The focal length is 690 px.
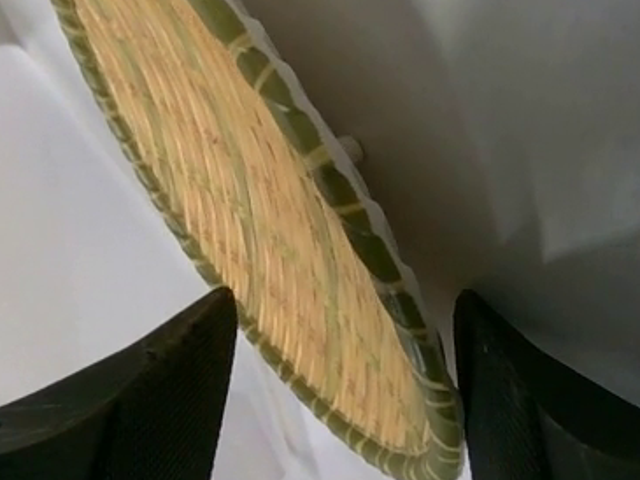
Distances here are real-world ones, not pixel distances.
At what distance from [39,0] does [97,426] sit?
0.348m

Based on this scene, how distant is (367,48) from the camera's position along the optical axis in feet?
0.389

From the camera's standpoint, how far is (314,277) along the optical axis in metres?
0.184

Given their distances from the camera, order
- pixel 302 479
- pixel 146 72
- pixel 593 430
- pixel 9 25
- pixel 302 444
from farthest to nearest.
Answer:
pixel 302 479
pixel 9 25
pixel 302 444
pixel 146 72
pixel 593 430

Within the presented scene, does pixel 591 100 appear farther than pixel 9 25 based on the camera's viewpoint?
No

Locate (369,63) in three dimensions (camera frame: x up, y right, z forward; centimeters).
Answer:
(3.1, 0.9, 12.1)

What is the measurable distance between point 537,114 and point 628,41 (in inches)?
0.79

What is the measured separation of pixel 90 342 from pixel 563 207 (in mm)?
309

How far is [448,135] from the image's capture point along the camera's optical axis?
0.369 feet

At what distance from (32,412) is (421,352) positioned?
0.067m

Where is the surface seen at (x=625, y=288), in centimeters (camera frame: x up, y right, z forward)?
(-0.7, 4.4, 9.6)

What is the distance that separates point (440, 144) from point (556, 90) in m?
0.032

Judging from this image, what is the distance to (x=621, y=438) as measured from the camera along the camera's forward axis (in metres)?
0.070

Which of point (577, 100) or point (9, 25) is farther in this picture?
point (9, 25)

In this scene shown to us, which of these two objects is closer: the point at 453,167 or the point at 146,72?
the point at 453,167

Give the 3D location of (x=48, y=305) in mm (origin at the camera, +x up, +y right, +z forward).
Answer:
(-34, -142, 372)

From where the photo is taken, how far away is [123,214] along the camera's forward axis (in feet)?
1.391

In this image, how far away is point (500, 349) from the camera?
4.10 inches

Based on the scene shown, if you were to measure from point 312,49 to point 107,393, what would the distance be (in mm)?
78

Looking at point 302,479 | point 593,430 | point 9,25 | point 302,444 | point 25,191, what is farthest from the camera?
point 302,479

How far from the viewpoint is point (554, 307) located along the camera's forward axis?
11.5 cm

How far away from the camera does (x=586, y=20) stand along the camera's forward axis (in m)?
0.075

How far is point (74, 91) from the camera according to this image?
44.3 centimetres
